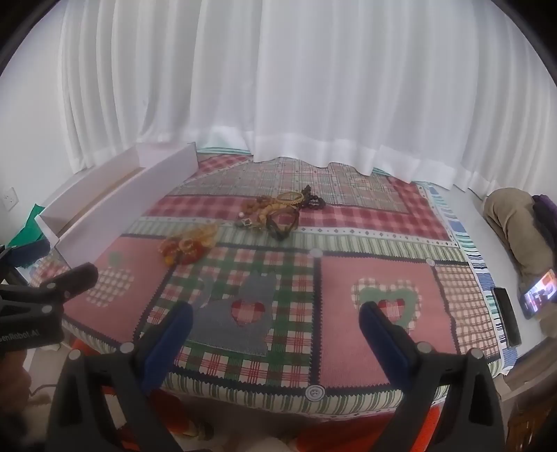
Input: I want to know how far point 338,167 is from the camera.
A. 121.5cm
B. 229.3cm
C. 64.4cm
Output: C
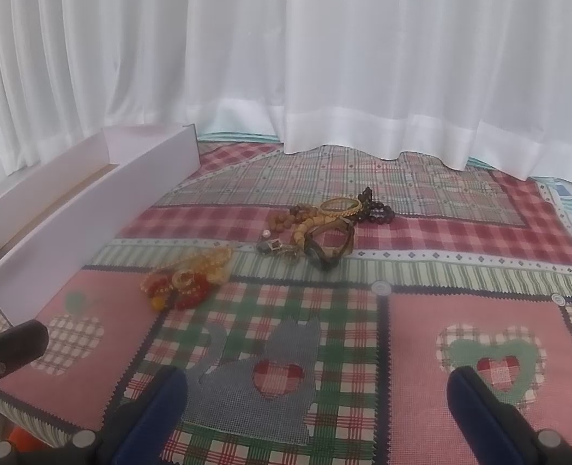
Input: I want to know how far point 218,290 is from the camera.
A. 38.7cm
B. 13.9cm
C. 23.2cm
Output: A
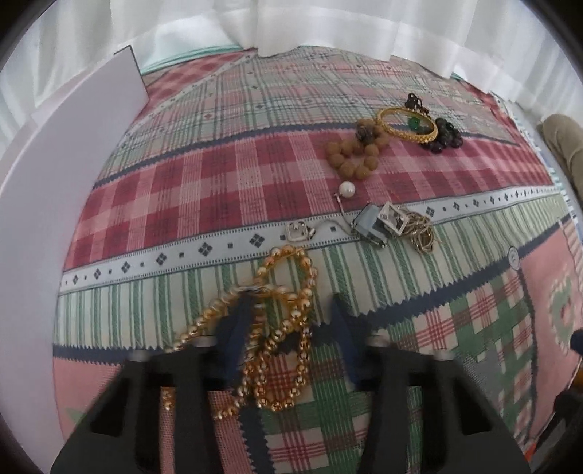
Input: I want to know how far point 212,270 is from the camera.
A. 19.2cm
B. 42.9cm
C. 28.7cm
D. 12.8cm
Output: D
